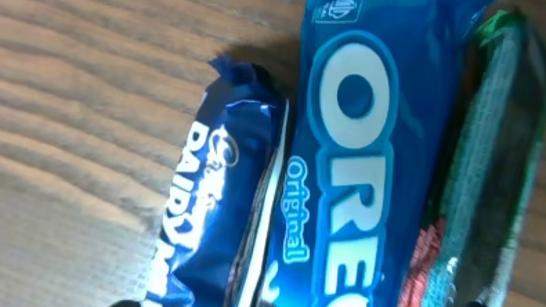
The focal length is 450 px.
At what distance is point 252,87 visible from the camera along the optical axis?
5.67 inches

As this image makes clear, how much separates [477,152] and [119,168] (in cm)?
12.9

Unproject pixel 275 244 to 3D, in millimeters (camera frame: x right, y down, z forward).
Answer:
(1, 27, 135)

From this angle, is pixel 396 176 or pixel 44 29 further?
pixel 44 29

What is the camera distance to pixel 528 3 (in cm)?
15.0

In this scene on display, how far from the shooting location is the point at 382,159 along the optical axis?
124mm

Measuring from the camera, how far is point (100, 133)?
17.8 centimetres

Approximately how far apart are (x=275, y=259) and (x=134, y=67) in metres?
0.09

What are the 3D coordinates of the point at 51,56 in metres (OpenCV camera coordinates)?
(-0.085, -0.038, 0.179)

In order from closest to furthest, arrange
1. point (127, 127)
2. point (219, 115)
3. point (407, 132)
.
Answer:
point (407, 132)
point (219, 115)
point (127, 127)

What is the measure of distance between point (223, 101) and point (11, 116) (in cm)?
9.6

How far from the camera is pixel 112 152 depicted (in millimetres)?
178

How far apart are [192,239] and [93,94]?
0.237 ft

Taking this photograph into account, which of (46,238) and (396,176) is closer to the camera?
(396,176)

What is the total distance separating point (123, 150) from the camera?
177mm

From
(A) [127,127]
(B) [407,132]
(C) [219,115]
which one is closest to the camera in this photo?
(B) [407,132]

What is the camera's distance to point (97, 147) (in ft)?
0.58

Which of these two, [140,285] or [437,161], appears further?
[140,285]

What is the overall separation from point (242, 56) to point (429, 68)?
70 millimetres

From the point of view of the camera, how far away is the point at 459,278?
13.0 cm

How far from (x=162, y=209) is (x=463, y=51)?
4.75 inches

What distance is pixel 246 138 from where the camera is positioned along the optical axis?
14.4 cm

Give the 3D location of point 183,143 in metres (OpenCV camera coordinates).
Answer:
(-0.034, -0.004, 0.173)
